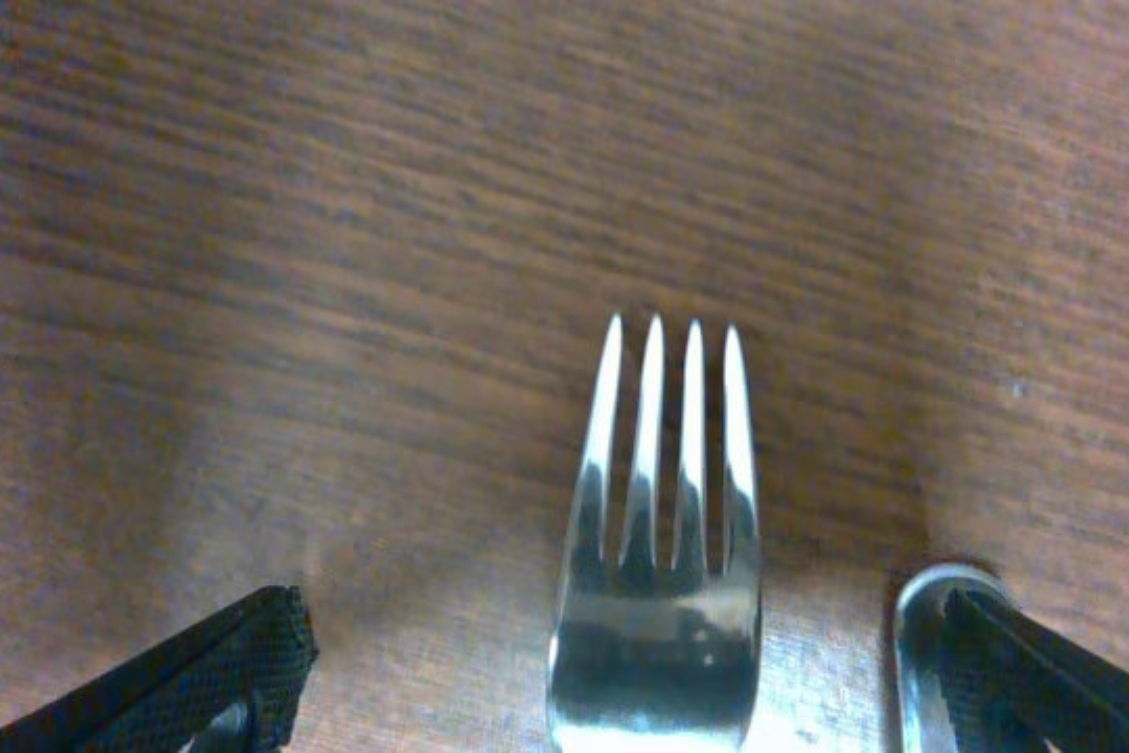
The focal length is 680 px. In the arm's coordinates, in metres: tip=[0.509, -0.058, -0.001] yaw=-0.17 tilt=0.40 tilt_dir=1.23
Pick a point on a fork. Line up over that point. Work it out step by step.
Fork: at (655, 636)
Where the gripper would land: (613, 623)
Error right in the image ≈ 0.006 m
Error up in the image ≈ -0.002 m
Image right, in the arm's axes = (cos(yaw), sin(yaw)) = (cos(-0.17), sin(-0.17)) = (0.986, -0.169)
Image up, in the arm's axes = (-sin(yaw), cos(yaw)) = (0.169, 0.986)
Move = error right × image right + error up × image up = 0.006 × (0.986, -0.169) + (-0.002) × (0.169, 0.986) = (0.006, -0.003) m
Goal = tip + move = (0.509, -0.058) + (0.006, -0.003) = (0.515, -0.061) m
Distance to move = √(0.006² + (-0.003)²) = 0.007 m
Lined up already (within 0.02 m)? 0.007 < 0.02, so yes
